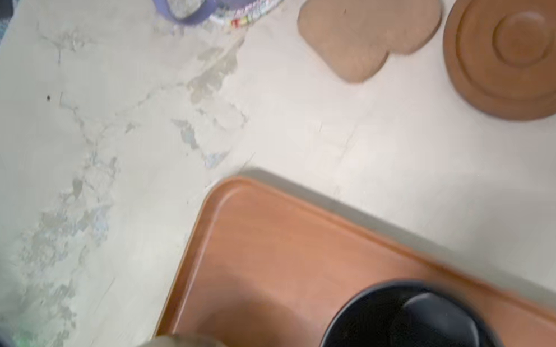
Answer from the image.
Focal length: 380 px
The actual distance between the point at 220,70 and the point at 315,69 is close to 9.7 cm.
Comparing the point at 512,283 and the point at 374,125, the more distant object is the point at 374,125.
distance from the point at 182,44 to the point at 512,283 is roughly 35.1 cm
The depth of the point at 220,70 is 37.0 cm.
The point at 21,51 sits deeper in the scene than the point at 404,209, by 25.3 cm.
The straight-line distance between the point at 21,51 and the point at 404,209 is 48.9 cm.
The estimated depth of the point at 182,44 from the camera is 39.8 cm.
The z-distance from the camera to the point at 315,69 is 32.1 cm.
